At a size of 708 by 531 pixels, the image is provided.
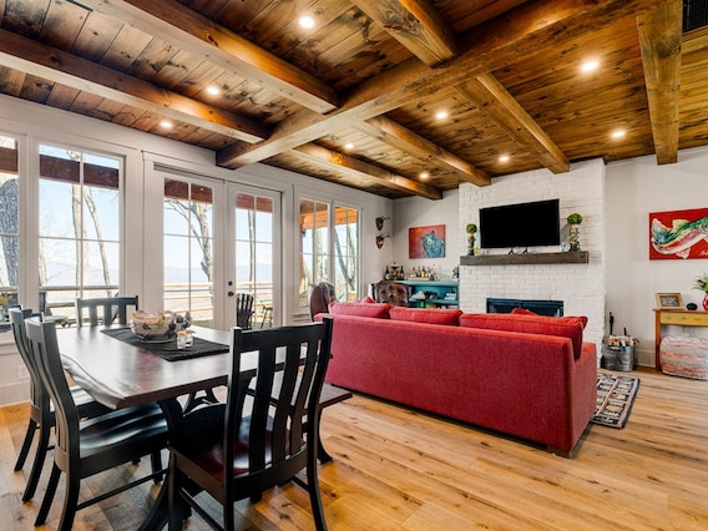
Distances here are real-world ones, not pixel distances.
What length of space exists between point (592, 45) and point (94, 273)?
441 cm

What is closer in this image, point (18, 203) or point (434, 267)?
point (18, 203)

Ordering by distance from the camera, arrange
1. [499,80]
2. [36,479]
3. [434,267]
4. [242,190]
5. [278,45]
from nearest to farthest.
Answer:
1. [36,479]
2. [278,45]
3. [499,80]
4. [242,190]
5. [434,267]

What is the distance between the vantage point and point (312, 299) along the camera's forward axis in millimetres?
5112

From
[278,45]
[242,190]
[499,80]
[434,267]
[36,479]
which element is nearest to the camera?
[36,479]

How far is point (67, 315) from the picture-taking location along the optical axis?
11.1 feet

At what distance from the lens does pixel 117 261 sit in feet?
12.2

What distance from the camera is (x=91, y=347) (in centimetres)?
200

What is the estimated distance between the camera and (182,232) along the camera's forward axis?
4.25 metres

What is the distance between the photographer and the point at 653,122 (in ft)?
11.2

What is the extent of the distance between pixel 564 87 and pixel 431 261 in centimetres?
397

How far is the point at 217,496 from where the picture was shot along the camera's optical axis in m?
1.32

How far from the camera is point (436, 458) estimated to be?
2.35m

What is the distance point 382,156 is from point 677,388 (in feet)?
12.8

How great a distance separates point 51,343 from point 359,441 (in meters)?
1.86

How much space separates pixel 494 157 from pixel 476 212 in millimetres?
1181

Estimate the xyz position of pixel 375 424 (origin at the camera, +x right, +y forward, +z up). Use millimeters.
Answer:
(158, 2818, -1169)

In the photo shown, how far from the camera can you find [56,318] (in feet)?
10.4

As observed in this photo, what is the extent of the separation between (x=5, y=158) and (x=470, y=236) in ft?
17.8

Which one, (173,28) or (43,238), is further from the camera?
(43,238)

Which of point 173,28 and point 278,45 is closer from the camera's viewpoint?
point 173,28

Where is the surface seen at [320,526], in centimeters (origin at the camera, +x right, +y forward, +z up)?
(-14, 159, -109)

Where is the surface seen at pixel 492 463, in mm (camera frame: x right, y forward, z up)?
(824, 2305, -1175)
